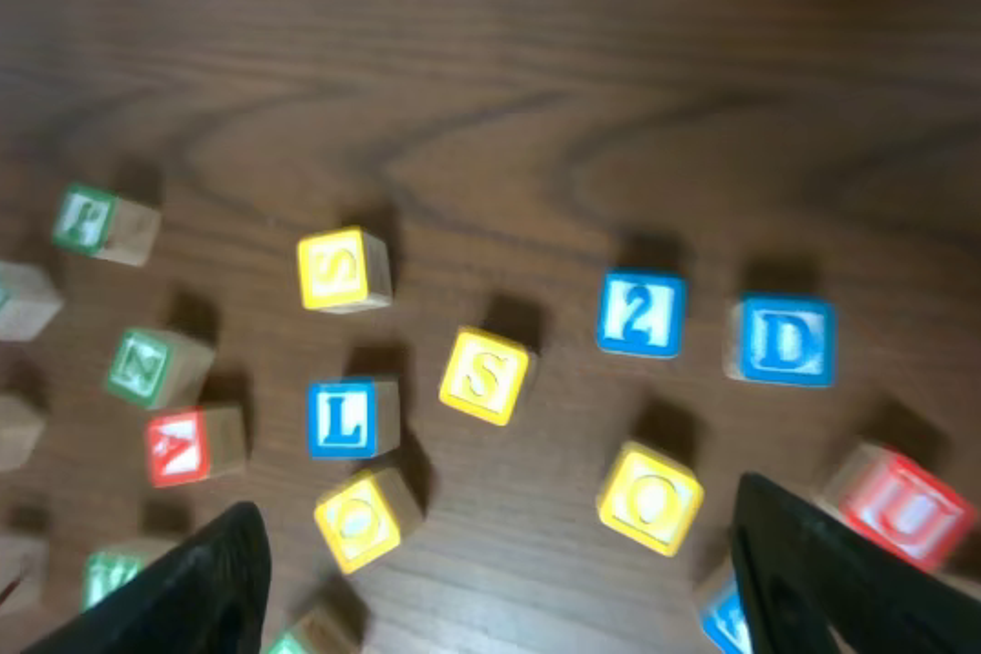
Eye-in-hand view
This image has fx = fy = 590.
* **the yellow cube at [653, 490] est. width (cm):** 3.4
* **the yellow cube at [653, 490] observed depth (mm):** 219
